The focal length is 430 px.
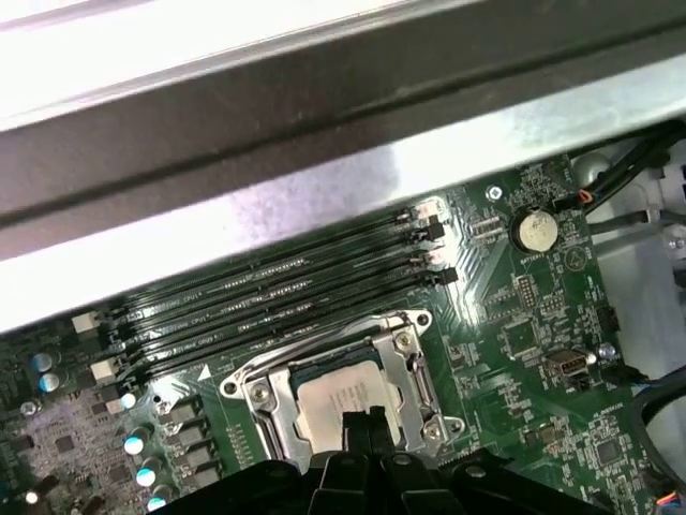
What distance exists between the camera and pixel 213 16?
20.3cm

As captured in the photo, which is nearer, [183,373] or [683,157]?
[183,373]

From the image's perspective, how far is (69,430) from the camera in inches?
7.25

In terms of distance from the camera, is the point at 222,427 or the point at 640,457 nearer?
the point at 222,427

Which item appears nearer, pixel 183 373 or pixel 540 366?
pixel 183 373

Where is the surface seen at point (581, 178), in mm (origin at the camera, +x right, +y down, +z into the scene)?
(128, -44, 225)

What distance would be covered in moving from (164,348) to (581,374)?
0.198 m

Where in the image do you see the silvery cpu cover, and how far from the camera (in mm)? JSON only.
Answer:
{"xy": [414, 374], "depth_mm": 197}

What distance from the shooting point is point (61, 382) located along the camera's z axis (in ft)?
0.592

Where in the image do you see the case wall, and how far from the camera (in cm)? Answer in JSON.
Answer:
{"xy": [321, 106], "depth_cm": 4.4}

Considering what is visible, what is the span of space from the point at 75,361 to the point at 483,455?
7.60 inches

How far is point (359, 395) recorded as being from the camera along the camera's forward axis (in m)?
0.192

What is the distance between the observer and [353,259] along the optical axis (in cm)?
19.5

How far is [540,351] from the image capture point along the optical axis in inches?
8.33

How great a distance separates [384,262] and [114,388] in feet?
0.408

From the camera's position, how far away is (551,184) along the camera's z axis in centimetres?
20.9

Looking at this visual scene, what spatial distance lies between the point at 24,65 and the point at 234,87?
21.4 cm

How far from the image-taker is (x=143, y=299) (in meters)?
0.184

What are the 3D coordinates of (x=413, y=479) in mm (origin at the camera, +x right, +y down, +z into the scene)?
(17, 52, 102)
